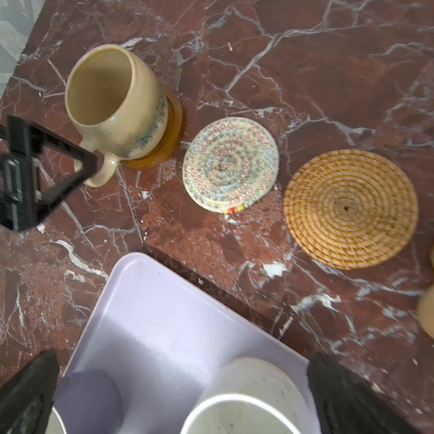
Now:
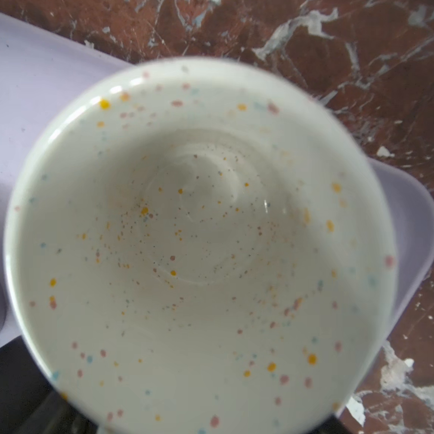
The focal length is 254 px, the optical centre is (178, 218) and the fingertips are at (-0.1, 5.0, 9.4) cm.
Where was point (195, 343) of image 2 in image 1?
out of view
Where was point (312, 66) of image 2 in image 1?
[325, 323]
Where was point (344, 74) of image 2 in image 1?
[346, 332]
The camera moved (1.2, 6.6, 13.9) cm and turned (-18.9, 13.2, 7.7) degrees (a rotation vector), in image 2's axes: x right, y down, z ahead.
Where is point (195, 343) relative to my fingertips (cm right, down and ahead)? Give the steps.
Match in image 1: out of view, so can't triangulate
Estimated depth ≈ 8.6 cm
Right of the camera ≈ 0.6 cm
Down from the camera ≈ 4.0 cm
From the fingertips = (right, down, depth) - fingertips = (0.6, 4.0, 8.6) - (-0.1, 5.0, 9.4) = (0.7, -1.0, -0.8) cm
Between the fingers? maybe
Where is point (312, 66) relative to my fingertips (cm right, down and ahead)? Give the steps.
Match in image 1: (325, 323)
Lens distortion: small, but non-square pixels can throw off triangulation
Estimated depth ≈ 13.2 cm
Right of the camera ≈ 7.0 cm
Down from the camera ≈ -7.4 cm
From the fingertips = (right, down, depth) - fingertips = (7.0, -7.4, 13.2) - (-0.1, 5.0, 9.4) = (7.1, -12.4, 3.8) cm
Between the fingers? no
